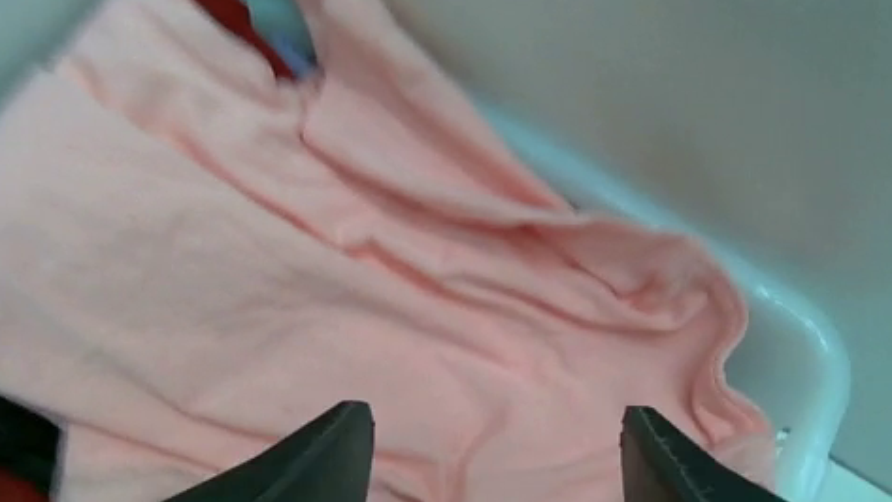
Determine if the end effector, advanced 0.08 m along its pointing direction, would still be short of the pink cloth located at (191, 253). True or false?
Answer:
True
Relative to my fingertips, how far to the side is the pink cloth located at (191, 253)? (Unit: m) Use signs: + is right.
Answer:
-0.124
